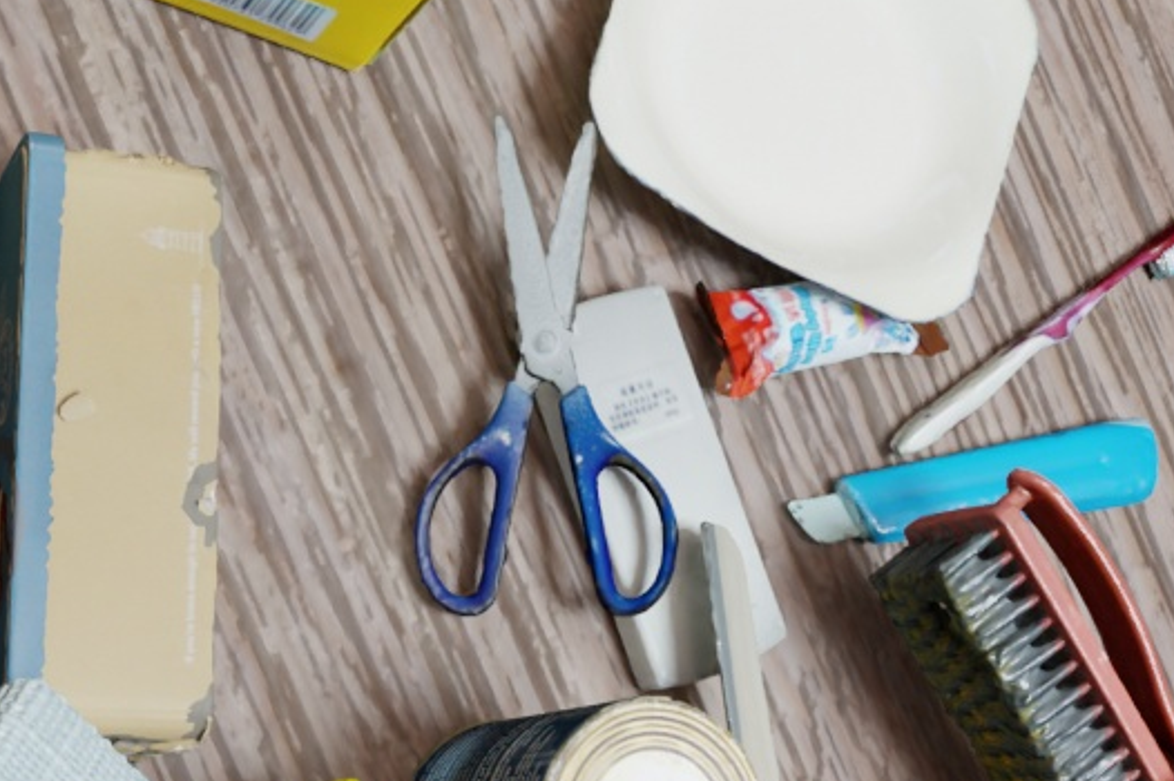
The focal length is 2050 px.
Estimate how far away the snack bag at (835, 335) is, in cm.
73.9
